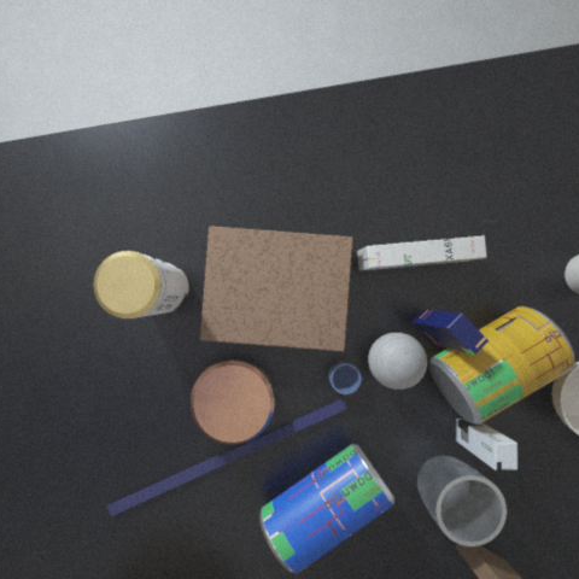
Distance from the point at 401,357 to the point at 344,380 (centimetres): 7.6
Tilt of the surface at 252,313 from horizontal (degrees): 0
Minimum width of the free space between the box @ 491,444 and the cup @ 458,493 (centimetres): 1.4
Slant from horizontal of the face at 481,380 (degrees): 15
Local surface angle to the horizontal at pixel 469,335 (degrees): 0
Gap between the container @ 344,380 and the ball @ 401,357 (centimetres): 1.1
